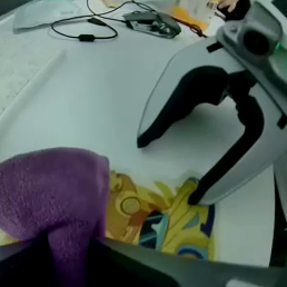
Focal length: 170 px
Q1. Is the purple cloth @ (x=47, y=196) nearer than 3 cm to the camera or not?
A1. No.

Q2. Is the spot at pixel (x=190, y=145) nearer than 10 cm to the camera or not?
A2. No.

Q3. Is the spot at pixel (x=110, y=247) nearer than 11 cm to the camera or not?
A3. Yes.

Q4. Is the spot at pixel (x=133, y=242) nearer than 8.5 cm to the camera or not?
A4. No.

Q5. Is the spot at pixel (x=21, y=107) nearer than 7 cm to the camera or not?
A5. No.

